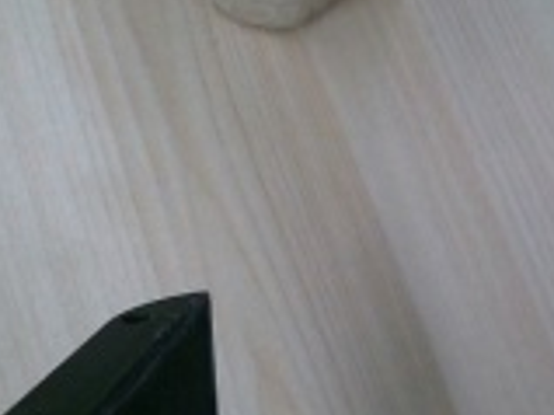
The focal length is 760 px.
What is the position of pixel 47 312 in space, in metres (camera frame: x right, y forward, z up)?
(-0.054, 0.193, -0.026)

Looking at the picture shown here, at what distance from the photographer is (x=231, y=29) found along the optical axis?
0.206 metres

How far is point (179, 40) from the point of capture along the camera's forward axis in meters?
0.207

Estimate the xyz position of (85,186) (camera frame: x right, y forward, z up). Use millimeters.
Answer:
(-46, 200, 5)

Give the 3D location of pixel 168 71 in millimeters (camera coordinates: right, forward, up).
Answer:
(-26, 205, 34)

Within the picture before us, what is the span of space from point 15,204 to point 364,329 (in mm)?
91

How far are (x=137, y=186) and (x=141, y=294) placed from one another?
0.027m

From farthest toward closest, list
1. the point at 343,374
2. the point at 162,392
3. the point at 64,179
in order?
the point at 64,179 → the point at 343,374 → the point at 162,392

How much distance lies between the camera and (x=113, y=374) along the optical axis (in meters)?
0.079

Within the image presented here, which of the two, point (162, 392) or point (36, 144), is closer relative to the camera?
point (162, 392)

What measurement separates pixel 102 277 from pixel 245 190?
40 millimetres

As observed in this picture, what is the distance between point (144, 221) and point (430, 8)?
91mm

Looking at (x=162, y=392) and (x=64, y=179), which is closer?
(x=162, y=392)

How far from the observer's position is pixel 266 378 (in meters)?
0.182

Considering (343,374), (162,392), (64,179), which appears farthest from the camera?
(64,179)

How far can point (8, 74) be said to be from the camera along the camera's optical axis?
8.28 inches

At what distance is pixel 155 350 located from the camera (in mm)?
84

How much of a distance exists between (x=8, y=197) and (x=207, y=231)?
0.049 meters

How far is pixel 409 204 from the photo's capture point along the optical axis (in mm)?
188

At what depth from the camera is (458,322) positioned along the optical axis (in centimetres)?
17.9

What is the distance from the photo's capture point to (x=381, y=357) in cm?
18.0

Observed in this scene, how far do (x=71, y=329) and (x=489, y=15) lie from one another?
132 mm

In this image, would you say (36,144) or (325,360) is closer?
(325,360)
